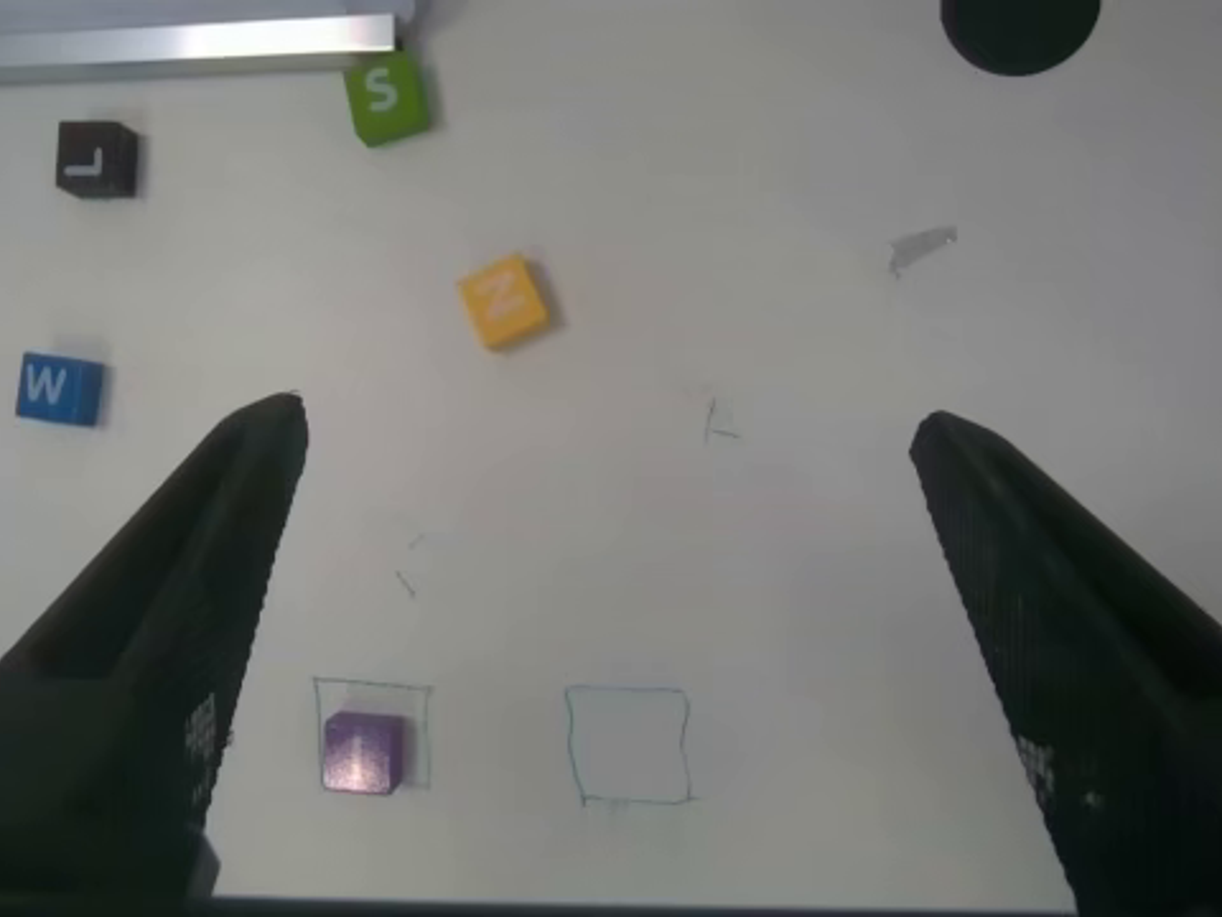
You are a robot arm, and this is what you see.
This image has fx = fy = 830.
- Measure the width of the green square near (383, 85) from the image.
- 3 cm
